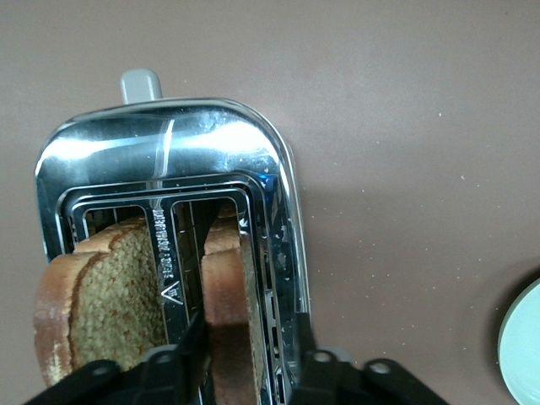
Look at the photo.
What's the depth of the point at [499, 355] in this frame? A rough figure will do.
Around 0.36 m
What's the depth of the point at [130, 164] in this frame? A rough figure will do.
Around 0.18 m
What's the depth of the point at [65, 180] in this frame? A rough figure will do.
Around 0.18 m
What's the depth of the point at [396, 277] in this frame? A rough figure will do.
Around 0.37 m
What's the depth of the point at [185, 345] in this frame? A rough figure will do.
Around 0.13 m
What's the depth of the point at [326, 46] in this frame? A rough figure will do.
Around 0.33 m
